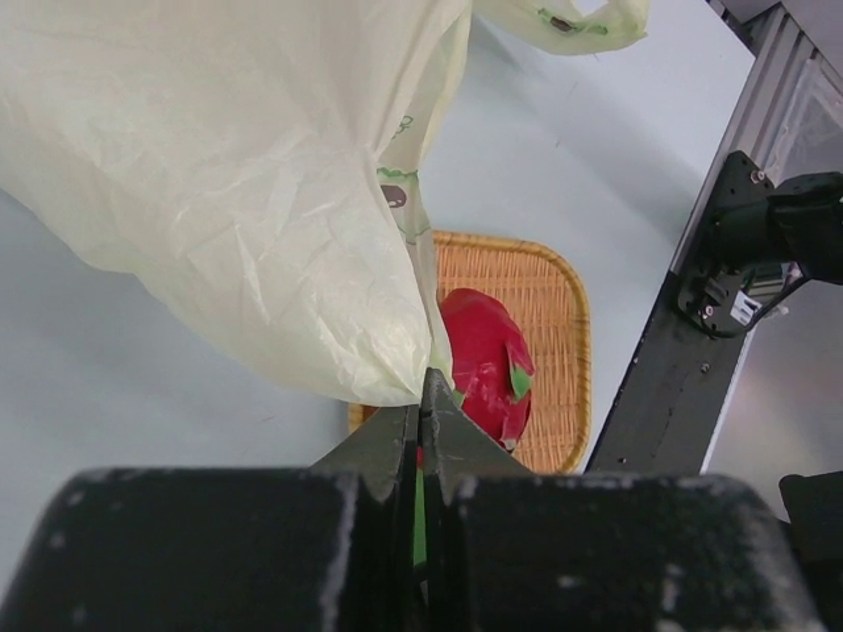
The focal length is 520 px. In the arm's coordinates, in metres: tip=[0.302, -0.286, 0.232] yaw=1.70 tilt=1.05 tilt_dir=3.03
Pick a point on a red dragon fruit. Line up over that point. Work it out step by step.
Red dragon fruit: pixel (481, 358)
Going straight down, the gripper lands at: (301, 382)
Error right in the image: about 0.088 m
Error up in the image: about 0.013 m
Image right, in the arm's axes = (cos(yaw), sin(yaw)) = (cos(1.70), sin(1.70)) = (-0.129, 0.992)
Image up, in the arm's axes = (-sin(yaw), cos(yaw)) = (-0.992, -0.129)
Move = error right * image right + error up * image up = 0.088 * (-0.129, 0.992) + 0.013 * (-0.992, -0.129) = (-0.024, 0.086) m
New position = tip + move = (0.302, -0.286) + (-0.024, 0.086) = (0.278, -0.200) m
Distance to move = sqrt((-0.024)^2 + 0.086^2) = 0.089 m
Lined up already (within 0.02 m)? 0.089 >= 0.02, so no
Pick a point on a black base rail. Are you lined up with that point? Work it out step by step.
Black base rail: pixel (659, 382)
Going straight down, the gripper lands at: (301, 382)
Error right in the image: about 0.328 m
Error up in the image: about -0.002 m
Image right, in the arm's axes = (cos(yaw), sin(yaw)) = (cos(1.70), sin(1.70)) = (-0.129, 0.992)
Image up, in the arm's axes = (-sin(yaw), cos(yaw)) = (-0.992, -0.129)
Move = error right * image right + error up * image up = 0.328 * (-0.129, 0.992) + (-0.002) * (-0.992, -0.129) = (-0.040, 0.326) m
New position = tip + move = (0.302, -0.286) + (-0.040, 0.326) = (0.262, 0.040) m
Distance to move = sqrt((-0.040)^2 + 0.326^2) = 0.328 m
Lined up (within 0.02 m)? 0.328 >= 0.02, so no
